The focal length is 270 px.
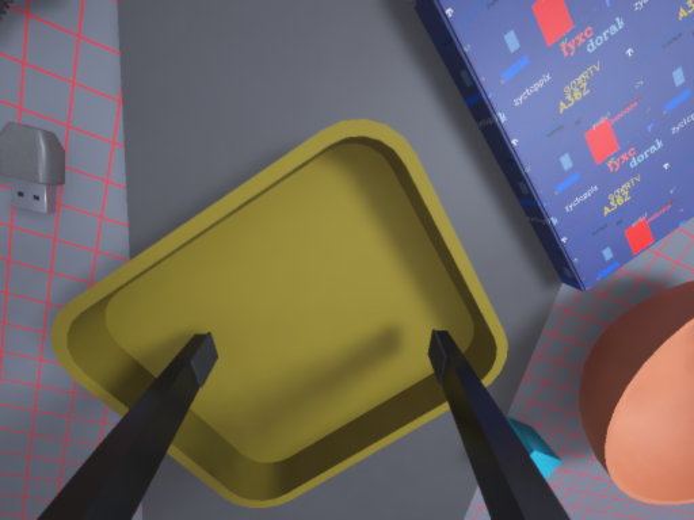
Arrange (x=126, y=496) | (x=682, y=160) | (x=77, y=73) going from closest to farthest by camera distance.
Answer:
(x=126, y=496) → (x=77, y=73) → (x=682, y=160)

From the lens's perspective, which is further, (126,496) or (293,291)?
(293,291)

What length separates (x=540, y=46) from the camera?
0.10 meters

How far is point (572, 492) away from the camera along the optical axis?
0.21m

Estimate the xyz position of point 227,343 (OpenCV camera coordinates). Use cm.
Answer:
(-6.0, 4.2, 13.4)

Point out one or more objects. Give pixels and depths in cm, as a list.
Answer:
- tray [293, 316]: 13.4 cm
- bowl [651, 404]: 17.9 cm
- book [580, 117]: 11.1 cm
- USB stick [31, 165]: 9.9 cm

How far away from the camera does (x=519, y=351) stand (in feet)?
0.52

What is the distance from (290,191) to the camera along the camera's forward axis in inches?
4.59

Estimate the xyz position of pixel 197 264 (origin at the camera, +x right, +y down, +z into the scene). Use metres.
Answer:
(-0.068, 0.002, 0.121)

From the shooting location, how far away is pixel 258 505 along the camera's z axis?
14.1 centimetres

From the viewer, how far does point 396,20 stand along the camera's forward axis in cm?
10.5

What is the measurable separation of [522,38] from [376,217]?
3.36 inches

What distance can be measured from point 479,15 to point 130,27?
0.13m

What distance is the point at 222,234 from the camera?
119 millimetres

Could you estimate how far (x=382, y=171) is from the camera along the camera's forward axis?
118 mm

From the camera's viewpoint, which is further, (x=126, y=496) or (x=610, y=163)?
(x=610, y=163)

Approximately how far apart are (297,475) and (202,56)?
0.668 ft

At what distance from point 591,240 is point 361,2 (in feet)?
0.48
